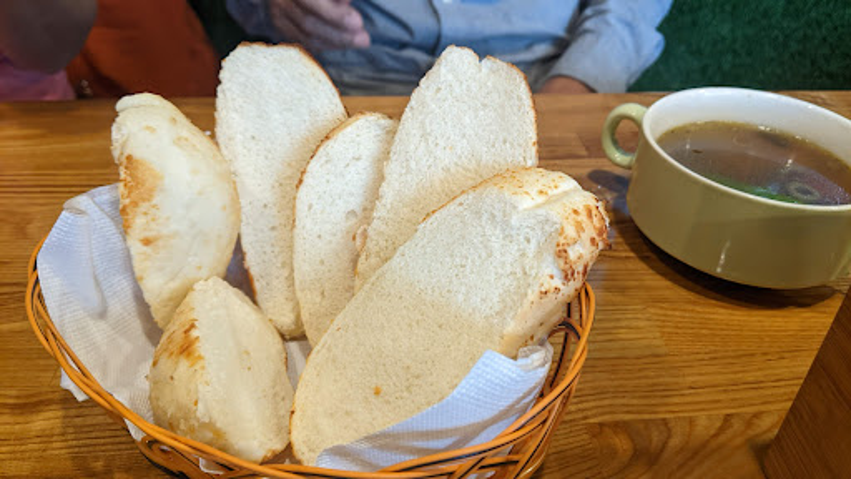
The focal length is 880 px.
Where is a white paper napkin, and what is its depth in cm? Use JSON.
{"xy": [133, 340], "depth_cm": 38.8}
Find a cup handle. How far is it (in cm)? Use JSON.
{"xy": [614, 125], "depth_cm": 51.1}
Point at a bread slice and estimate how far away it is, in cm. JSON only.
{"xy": [447, 305], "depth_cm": 35.8}
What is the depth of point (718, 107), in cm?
50.9
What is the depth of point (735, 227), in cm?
42.8
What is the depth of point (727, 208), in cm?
42.6
